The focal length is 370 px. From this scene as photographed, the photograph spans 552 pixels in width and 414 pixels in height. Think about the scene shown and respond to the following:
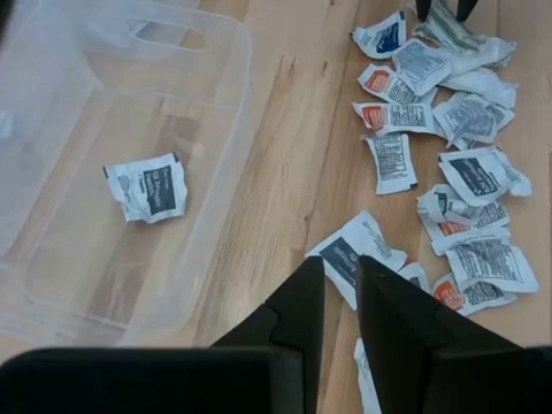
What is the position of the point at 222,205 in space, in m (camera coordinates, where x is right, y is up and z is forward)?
(-0.037, 0.001, 0.270)

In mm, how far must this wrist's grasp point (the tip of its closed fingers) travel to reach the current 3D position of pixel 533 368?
75

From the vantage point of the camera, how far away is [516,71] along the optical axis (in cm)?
29.0

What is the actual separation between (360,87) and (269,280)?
169 millimetres

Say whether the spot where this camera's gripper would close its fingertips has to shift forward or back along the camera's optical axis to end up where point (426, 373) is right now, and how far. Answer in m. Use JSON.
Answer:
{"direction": "back", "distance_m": 0.051}

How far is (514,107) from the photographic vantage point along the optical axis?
0.277m

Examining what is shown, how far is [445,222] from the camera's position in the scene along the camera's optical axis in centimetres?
24.2

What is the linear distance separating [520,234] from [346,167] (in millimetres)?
129

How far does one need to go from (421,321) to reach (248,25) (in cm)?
32.6

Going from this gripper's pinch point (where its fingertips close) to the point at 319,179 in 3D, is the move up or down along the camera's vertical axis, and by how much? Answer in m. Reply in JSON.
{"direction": "up", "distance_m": 0.040}

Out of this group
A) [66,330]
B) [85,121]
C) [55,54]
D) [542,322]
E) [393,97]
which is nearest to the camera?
[542,322]

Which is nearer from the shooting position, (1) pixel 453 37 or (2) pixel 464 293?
(2) pixel 464 293

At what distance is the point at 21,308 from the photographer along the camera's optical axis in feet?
0.839

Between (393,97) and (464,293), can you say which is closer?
(464,293)

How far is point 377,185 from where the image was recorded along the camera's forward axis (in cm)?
26.3

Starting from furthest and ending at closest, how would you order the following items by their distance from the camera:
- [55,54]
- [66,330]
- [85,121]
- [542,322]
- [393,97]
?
[55,54], [85,121], [393,97], [66,330], [542,322]

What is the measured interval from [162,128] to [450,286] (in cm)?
23.9

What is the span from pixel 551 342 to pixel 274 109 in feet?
0.817

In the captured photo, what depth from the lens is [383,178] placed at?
0.861 ft

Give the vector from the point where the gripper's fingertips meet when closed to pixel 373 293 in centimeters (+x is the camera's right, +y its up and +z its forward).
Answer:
(0.3, 0.0, -2.4)

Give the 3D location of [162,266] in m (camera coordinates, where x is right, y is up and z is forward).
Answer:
(-0.076, -0.040, 0.258)

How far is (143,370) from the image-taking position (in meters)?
0.036

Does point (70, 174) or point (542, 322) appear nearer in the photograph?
point (542, 322)

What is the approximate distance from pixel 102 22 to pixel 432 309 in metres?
0.373

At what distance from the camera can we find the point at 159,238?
0.265 meters

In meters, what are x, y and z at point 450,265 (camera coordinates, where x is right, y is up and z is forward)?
(0.113, -0.037, 0.231)

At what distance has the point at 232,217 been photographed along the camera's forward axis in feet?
0.873
